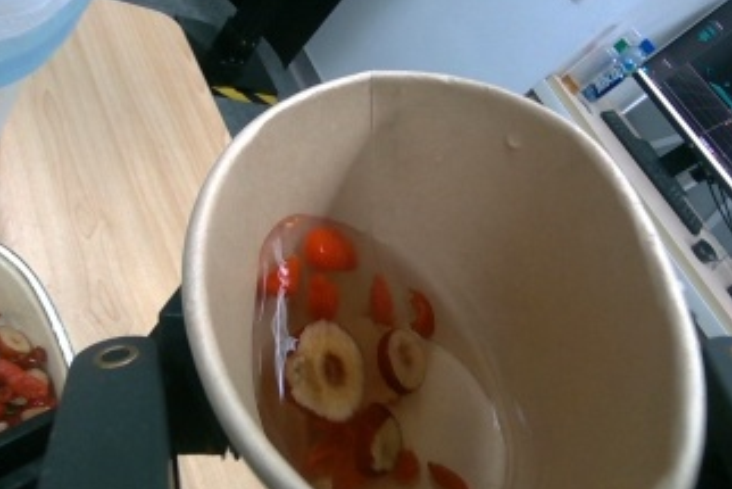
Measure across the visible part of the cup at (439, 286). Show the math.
Physical size ≈ 7.0 cm
Endpoints: (183, 286), (676, 286)
Size in the image = 676 − 183 = 493 px
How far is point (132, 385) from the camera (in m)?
0.063
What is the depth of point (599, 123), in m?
1.367
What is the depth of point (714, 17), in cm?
145.2
